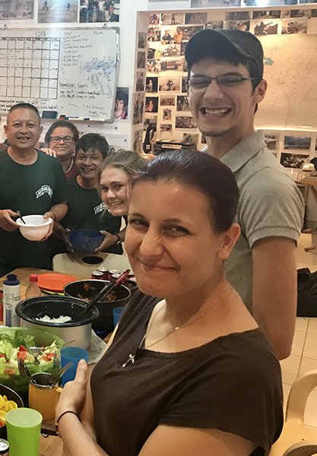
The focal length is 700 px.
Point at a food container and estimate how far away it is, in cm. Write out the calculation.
Pixel: (55, 311)
Edge pixels: (17, 305), (90, 327)
Apparent size = √((90 - 17)² + (327 - 305)²) = 76 px
Actual size ≈ 20.7 cm
Depth = focal length · actual size / apparent size = 700 · 20.7 / 76 = 190.7 cm
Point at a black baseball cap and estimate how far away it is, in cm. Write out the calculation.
Pixel: (226, 45)
Edge pixels: (187, 44), (262, 49)
Apparent size = √((262 - 187)² + (49 - 44)²) = 75 px
Actual size ≈ 17.4 cm
Depth = focal length · actual size / apparent size = 700 · 17.4 / 75 = 162.4 cm
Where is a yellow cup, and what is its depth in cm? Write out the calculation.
Pixel: (43, 395)
Edge pixels: (39, 372), (48, 420)
Apparent size = √((48 - 39)² + (420 - 372)²) = 49 px
Actual size ≈ 11.1 cm
Depth = focal length · actual size / apparent size = 700 · 11.1 / 49 = 158.6 cm
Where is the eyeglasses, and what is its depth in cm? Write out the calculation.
Pixel: (219, 80)
Edge pixels: (187, 83), (256, 78)
Apparent size = √((256 - 187)² + (83 - 78)²) = 69 px
Actual size ≈ 16.1 cm
Depth = focal length · actual size / apparent size = 700 · 16.1 / 69 = 163.3 cm
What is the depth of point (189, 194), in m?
1.25
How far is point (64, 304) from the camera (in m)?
1.95
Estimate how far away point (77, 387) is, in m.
1.50
